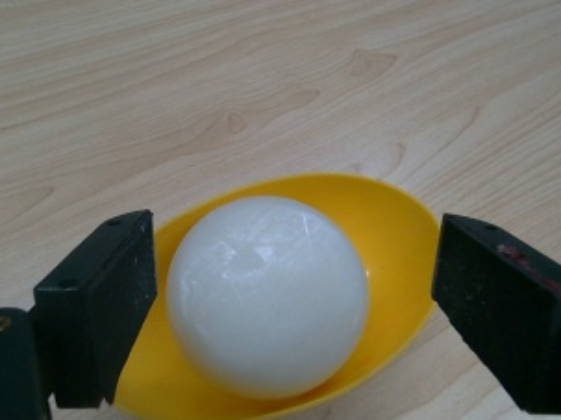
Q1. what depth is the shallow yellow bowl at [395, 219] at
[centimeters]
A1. 15.6 cm

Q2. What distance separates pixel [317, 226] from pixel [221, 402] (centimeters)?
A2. 6.5 cm

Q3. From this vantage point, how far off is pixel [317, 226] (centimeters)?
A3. 13.4 cm

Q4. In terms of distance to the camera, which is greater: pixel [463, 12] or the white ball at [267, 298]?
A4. pixel [463, 12]

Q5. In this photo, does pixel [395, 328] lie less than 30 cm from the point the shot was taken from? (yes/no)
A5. yes

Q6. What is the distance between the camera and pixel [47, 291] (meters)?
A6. 0.063 m

